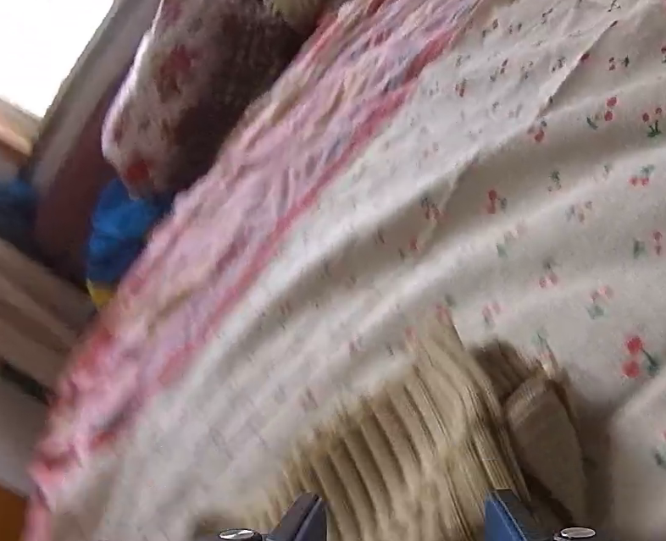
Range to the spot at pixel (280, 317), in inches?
19.1
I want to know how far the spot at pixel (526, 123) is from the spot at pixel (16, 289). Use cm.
231.8
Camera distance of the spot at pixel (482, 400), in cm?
17.8
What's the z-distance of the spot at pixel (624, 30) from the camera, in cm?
31.7
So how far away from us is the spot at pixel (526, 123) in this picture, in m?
0.348
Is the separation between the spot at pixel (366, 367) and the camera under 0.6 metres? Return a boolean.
True
